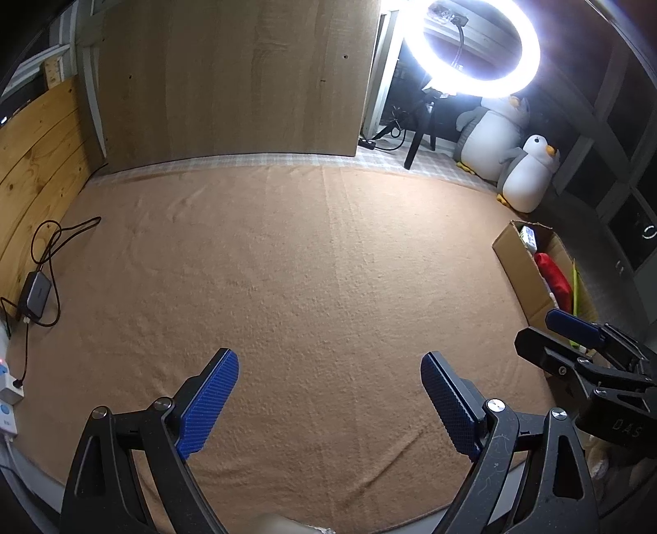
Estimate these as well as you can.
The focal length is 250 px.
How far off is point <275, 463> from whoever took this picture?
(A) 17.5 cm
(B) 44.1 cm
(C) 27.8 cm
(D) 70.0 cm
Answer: (A)
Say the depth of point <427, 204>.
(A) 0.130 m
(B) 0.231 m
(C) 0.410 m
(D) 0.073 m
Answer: (C)
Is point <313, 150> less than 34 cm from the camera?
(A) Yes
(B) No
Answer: (B)
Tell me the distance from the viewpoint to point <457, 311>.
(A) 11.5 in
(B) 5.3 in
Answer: (A)
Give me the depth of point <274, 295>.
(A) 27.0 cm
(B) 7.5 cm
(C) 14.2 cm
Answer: (A)
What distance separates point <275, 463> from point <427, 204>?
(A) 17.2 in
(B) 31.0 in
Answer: (A)
